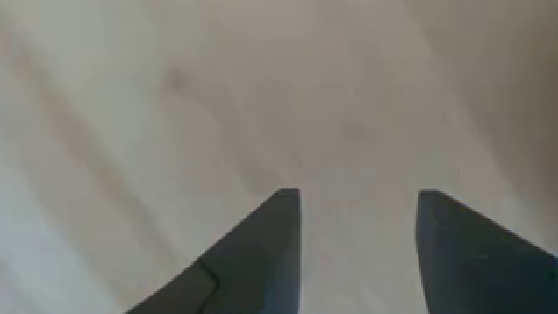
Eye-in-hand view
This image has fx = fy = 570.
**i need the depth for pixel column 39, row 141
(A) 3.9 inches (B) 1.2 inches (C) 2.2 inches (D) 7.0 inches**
D

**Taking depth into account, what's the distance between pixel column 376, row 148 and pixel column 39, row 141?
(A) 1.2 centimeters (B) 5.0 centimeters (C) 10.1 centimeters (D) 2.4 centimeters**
C

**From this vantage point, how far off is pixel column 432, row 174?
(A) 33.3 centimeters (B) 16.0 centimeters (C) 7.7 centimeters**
B

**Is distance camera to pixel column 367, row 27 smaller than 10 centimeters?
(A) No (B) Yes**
A

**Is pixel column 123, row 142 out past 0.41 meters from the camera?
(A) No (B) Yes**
A

